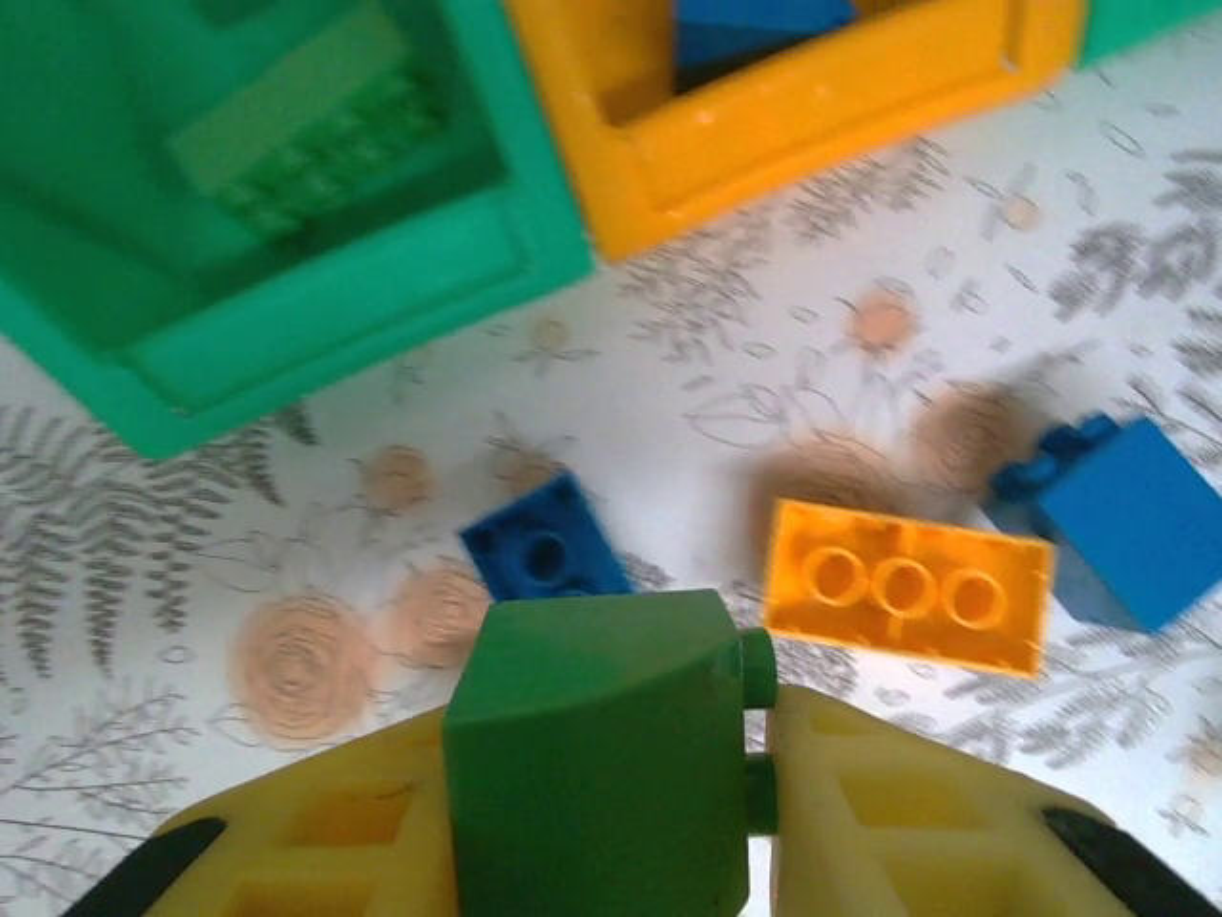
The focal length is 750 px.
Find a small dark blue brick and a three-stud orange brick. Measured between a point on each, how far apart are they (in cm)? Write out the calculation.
Small dark blue brick: pixel (545, 554), depth ≈ 18.2 cm
Three-stud orange brick: pixel (907, 583), depth ≈ 17.6 cm
Offset in the image plane ≈ 8.7 cm
Depth offset = 18.2 - 17.6 = 0.6 cm
Straight-line distance = √(offset in the image plane² + depth offset²) = √(8.7² + 0.6²) = 8.7 cm
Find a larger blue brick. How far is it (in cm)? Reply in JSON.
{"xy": [1127, 516], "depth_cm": 16.2}
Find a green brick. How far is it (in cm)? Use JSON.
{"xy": [592, 726], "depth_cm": 7.5}
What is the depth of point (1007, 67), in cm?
17.0
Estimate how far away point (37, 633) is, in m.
0.207
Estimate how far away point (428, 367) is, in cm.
20.8
